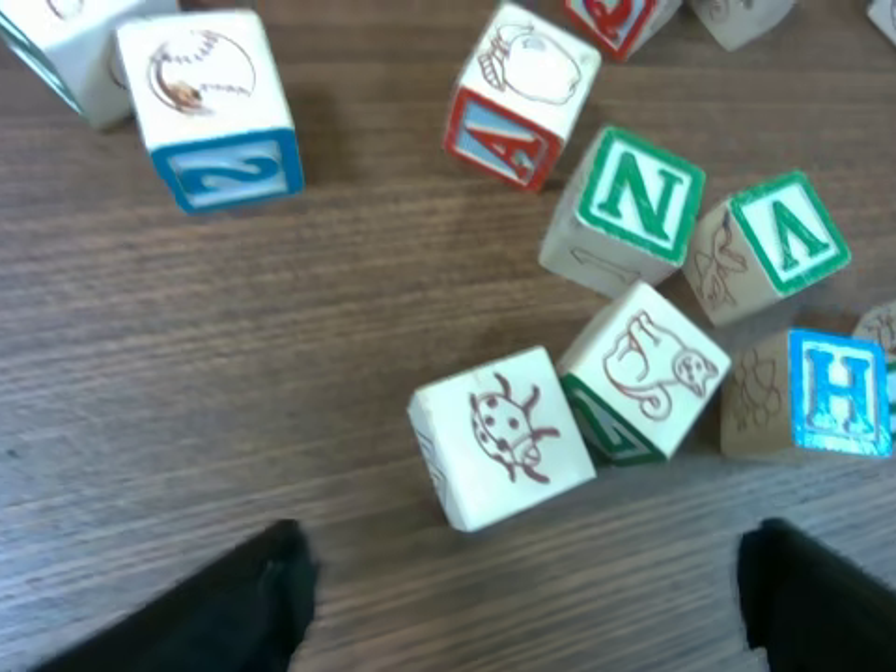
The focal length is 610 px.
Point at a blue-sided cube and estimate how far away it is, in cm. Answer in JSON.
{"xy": [217, 107], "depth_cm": 12.6}
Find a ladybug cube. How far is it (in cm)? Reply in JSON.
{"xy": [503, 439], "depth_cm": 12.3}
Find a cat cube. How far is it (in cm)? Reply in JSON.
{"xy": [652, 364], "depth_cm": 13.6}
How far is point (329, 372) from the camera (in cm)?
14.6
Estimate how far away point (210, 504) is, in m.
0.13
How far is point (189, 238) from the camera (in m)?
0.14
